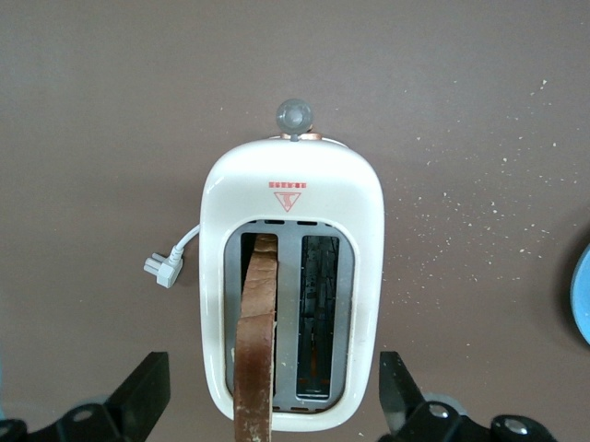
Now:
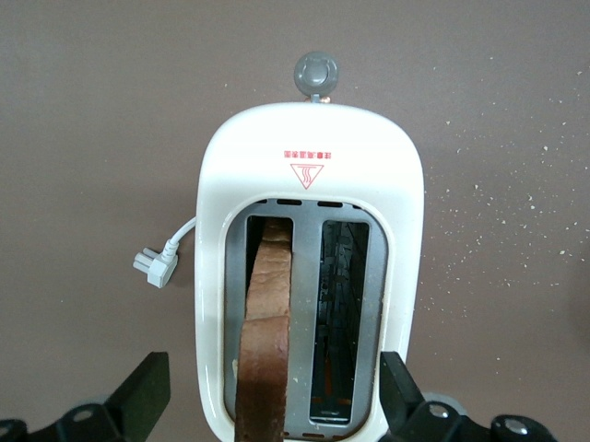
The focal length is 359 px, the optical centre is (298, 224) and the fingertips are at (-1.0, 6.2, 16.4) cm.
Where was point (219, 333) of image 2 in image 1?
[221, 326]
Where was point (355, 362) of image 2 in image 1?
[332, 349]
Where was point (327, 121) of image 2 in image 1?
[304, 156]
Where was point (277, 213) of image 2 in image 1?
[264, 230]
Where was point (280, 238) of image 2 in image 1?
[269, 249]
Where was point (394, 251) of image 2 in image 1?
[359, 260]
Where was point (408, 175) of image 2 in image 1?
[369, 199]
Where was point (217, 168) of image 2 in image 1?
[216, 195]
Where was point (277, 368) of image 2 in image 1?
[263, 353]
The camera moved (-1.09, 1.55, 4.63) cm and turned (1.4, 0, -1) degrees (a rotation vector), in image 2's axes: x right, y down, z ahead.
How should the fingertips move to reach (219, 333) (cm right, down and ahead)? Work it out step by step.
Match in image 1: (221, 326)
Lens distortion: small
Without the rotation = (221, 326) rotated by (-1.4, 0, 1) degrees = (219, 334)
Parallax in y = 334 - 333 = 1 px, too small to triangulate
Depth ≈ 20.7 cm
Right of the camera = (x - centre x) × depth / focal length = (219 - 298) × 20.7 / 359 = -4.6 cm
Down from the camera = (y - centre y) × depth / focal length = (333 - 224) × 20.7 / 359 = 6.3 cm
Offset = (right, down, depth) - fingertips = (-4.6, 6.3, 20.7) - (-1.0, 6.2, 16.4) = (-3.6, 0.1, 4.3) cm
Between the fingers? no
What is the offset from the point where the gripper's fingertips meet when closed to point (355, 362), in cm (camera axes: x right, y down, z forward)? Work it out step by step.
Match in image 1: (332, 349)
Lens distortion: small
Without the rotation = (332, 349) rotated by (-1.4, 0, 1) degrees = (330, 360)
Parallax in x = 330 - 355 = -25 px
Pixels from centre = 330 - 298 = 32 px
Depth = (focal length × move right - pixels from centre × move ahead) / parallax = (359 × (-1.09) - 32 × 4.63) / (-25) = (-391.31 - 148.16) / (-25) = -539.47 / (-25) = 21.6 cm
Right of the camera = (x - centre x) × depth / focal length = (355 - 298) × 21.6 / 359 = 3.4 cm
Down from the camera = (y - centre y) × depth / focal length = (362 - 224) × 21.6 / 359 = 8.3 cm
Offset = (right, down, depth) - fingertips = (3.4, 8.3, 21.6) - (-1.0, 6.2, 16.4) = (4.4, 2.1, 5.2) cm
Between the fingers? no
